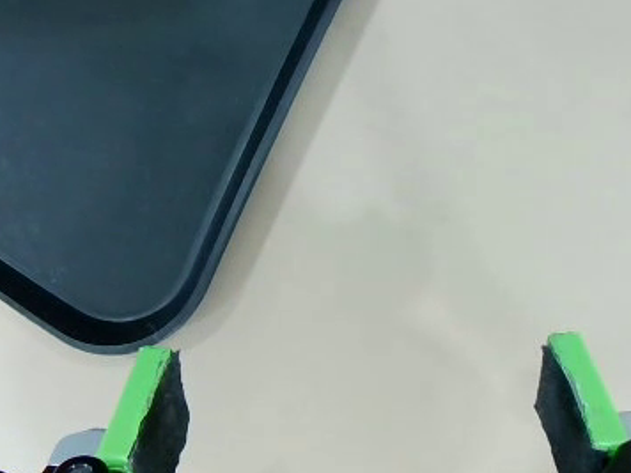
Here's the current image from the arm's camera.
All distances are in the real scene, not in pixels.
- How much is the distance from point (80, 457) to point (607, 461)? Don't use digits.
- nine centimetres
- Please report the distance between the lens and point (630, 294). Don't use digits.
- twenty-six centimetres
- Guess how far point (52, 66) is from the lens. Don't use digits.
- thirty centimetres
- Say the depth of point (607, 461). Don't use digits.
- ten centimetres
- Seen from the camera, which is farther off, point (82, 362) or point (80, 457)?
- point (82, 362)
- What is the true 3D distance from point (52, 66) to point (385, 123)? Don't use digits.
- seventeen centimetres
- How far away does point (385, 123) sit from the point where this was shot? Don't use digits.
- twenty-eight centimetres
